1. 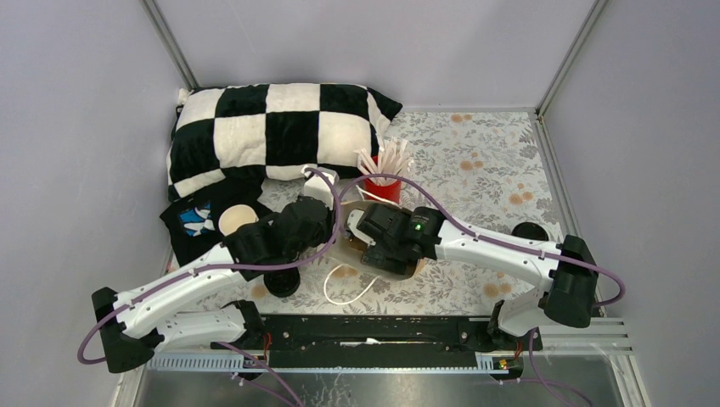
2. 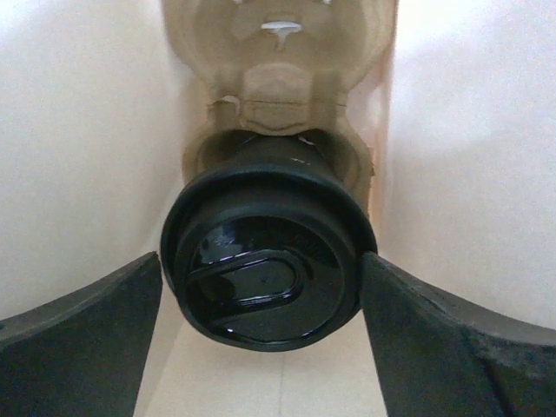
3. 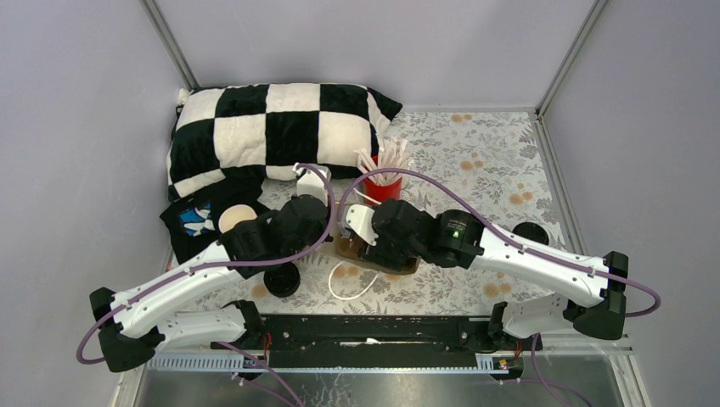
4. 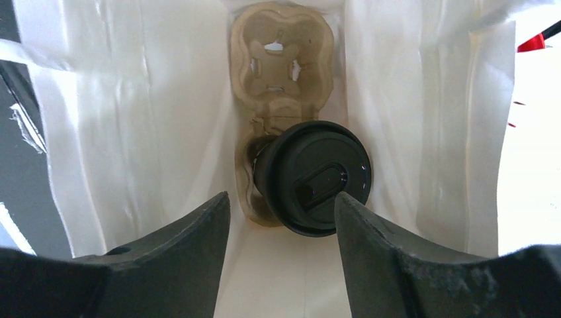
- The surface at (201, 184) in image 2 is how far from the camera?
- About 13.8 cm.
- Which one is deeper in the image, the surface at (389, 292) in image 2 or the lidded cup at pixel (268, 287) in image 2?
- The lidded cup at pixel (268, 287) in image 2.
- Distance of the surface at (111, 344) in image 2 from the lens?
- About 9.8 cm.
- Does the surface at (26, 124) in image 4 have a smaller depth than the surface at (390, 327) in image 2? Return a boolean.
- False
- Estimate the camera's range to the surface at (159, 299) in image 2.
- About 14.3 cm.
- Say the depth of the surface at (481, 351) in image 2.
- About 6.6 cm.
